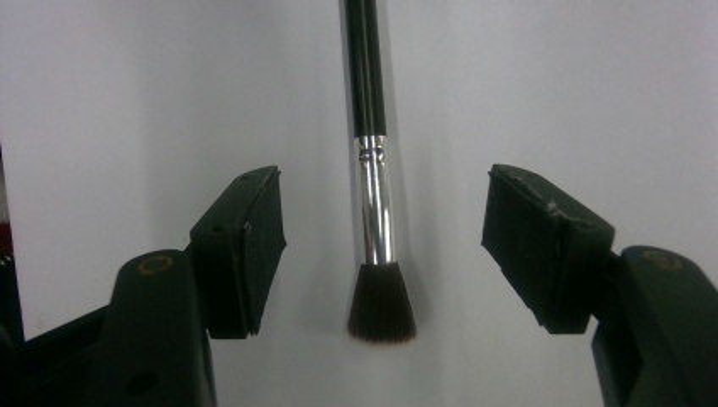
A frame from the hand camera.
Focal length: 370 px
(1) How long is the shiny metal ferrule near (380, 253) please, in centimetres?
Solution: Around 4.7 cm long.
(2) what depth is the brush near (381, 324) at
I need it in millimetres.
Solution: 128 mm or so.
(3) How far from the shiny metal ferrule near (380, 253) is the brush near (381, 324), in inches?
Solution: About 1.0 in.
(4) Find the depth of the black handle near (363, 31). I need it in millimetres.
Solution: Roughly 133 mm from the viewpoint.
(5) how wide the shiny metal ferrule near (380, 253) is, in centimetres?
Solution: My estimate is 1.1 cm.
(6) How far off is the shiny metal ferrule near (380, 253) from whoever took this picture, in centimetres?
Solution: That's 13.5 cm.
